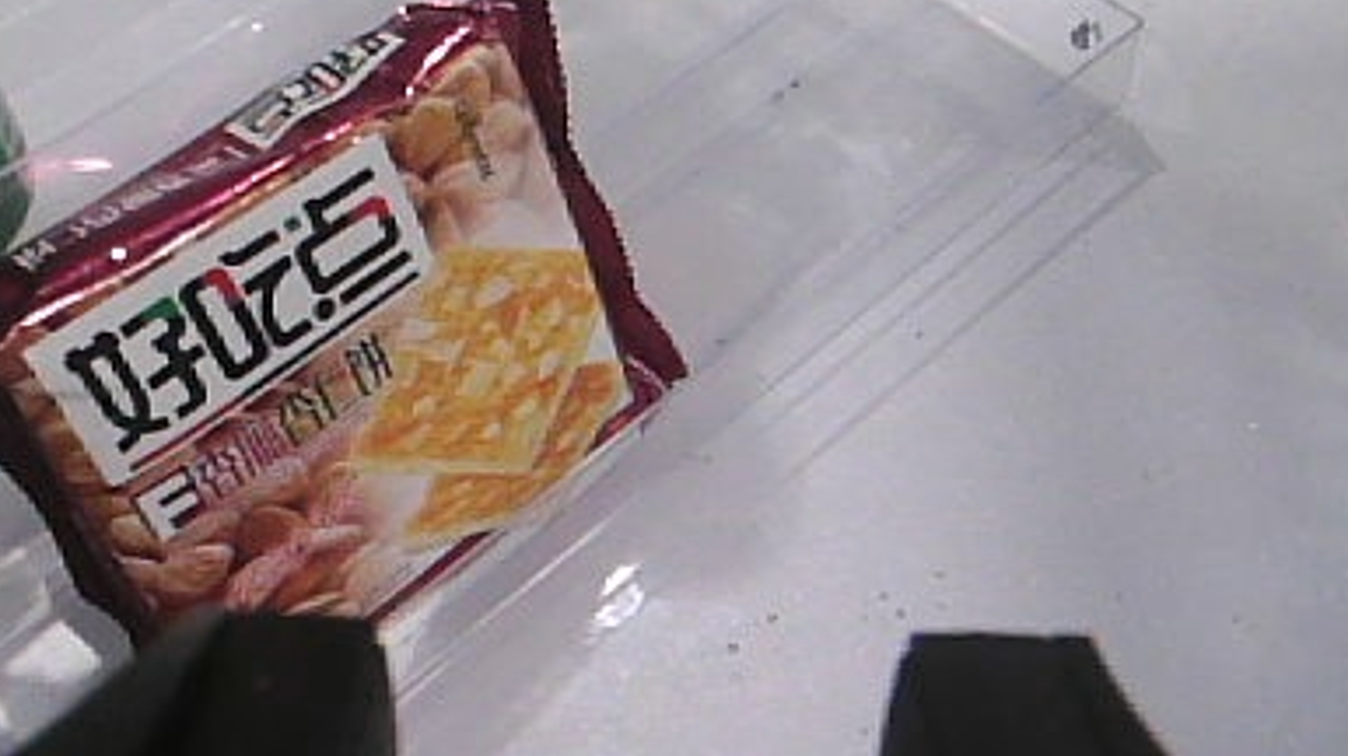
Q1. How far back from the lens is the maroon snack wrapper at [337, 344], in inches? A rough figure will do. Digits only.
A1. 14

Q2. Please work out how wide the maroon snack wrapper at [337, 344] is. Give it in inches. A rough figure will do. Digits only.
A2. 5

